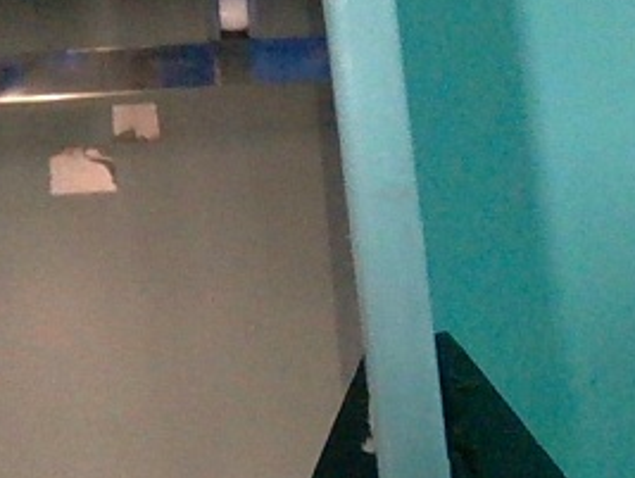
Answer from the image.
Is the surface at [101, 151] nearer the camera than the surface at [405, 200], or is it the reverse?
Answer:
The surface at [405, 200].
Estimate depth: the surface at [467, 246].
Answer:
6.0 in.
The surface at [472, 112] — depth?
Answer:
5.9 in.
What depth does the camera see the surface at [607, 53] at?
Answer:
6.0 in.
In terms of distance to the camera, which is greater: the surface at [467, 174] or the surface at [422, 438]?
Answer:
The surface at [467, 174].
How far apart are the surface at [101, 151] and the surface at [607, 53] in real space, point to point?
Answer:
32.9 in.
